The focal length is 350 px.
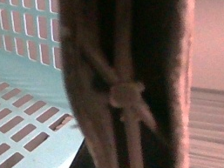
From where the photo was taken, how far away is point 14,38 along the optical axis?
323 millimetres

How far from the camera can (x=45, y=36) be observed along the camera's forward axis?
310 millimetres

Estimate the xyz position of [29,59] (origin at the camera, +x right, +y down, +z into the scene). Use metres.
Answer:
(-0.079, -0.023, 0.327)

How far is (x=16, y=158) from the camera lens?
9.89 inches

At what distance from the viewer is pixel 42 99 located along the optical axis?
0.998 ft

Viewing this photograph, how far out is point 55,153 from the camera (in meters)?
0.25

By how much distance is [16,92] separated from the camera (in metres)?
0.31

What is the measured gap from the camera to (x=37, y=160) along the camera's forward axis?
0.25 metres

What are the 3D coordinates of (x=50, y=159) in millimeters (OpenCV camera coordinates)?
(-45, 54, 249)

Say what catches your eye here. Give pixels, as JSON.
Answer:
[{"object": "brown-grey handle", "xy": [134, 30]}]

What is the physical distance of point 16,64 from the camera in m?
0.33
